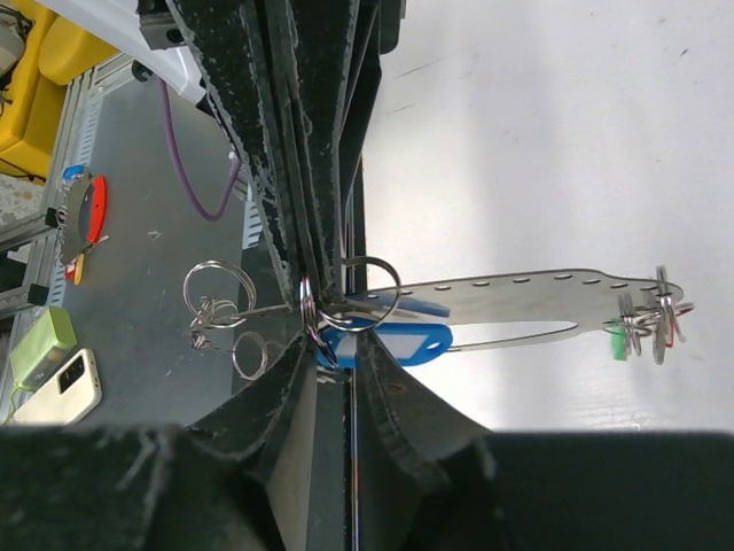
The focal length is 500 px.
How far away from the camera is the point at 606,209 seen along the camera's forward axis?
1.223 feet

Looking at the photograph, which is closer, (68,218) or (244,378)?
(244,378)

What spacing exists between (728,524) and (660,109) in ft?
1.38

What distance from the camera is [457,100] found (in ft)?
1.52

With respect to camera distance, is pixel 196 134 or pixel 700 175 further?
pixel 196 134

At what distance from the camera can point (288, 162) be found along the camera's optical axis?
0.374 ft

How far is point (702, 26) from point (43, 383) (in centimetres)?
79.6

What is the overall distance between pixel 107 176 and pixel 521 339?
64.0 centimetres

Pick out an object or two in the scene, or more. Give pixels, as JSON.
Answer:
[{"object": "blue-tagged key", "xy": [404, 342]}]

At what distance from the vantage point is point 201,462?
1.47 inches

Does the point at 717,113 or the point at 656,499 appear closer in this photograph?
the point at 656,499

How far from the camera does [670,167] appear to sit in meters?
0.36

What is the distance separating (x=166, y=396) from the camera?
1.710 ft

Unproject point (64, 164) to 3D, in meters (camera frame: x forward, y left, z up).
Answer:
(0.793, 0.503, 0.184)

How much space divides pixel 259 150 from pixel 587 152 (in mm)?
347

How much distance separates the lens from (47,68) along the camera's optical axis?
2.01 metres

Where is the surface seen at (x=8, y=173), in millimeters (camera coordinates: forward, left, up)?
(2125, 1613, 457)

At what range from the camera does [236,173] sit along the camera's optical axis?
22.70 inches
